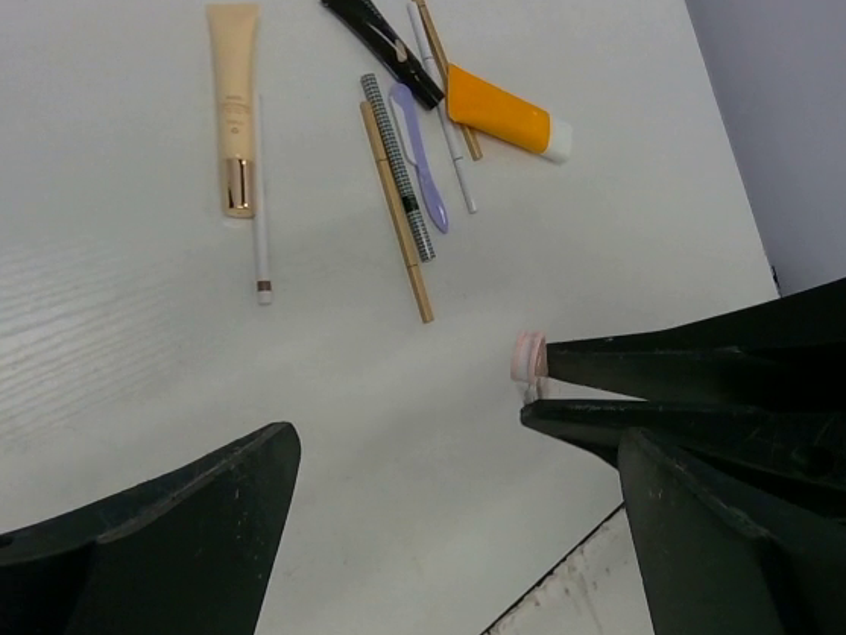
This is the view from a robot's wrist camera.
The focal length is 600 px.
<question>Which is farther from the fingertips of the gripper in this image, the black tube located at column 359, row 18 or the white cap located at column 562, row 132?</question>
<answer>the white cap</answer>
<question>Hey, if someone wanted to slide the beige tube located at column 231, row 22 so it lines up with the gripper, would they push it right or left in the photo?</question>
<answer>right</answer>
